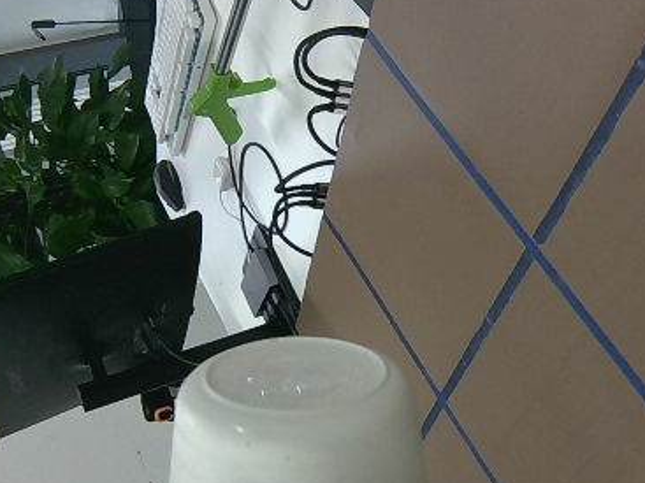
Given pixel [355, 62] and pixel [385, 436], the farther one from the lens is pixel [355, 62].
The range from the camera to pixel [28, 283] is 974 millimeters.
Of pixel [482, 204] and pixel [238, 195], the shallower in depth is pixel [482, 204].
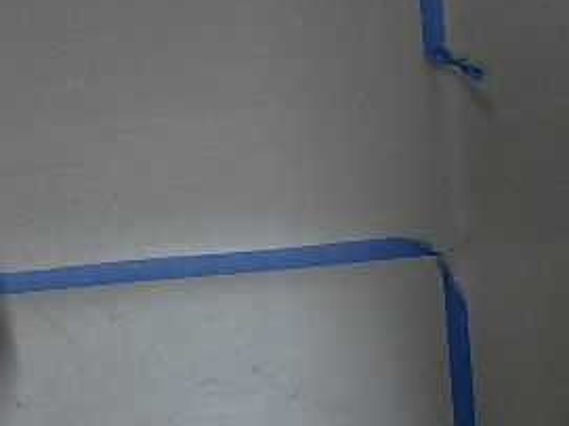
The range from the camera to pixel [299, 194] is 445 millimeters.
